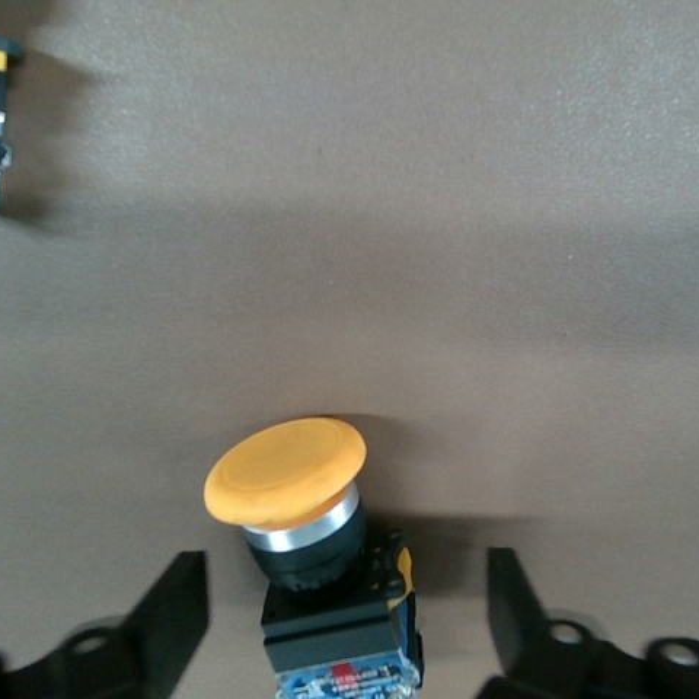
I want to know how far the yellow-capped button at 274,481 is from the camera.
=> 5.1 inches.
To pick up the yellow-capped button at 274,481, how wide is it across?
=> 1.5 inches.
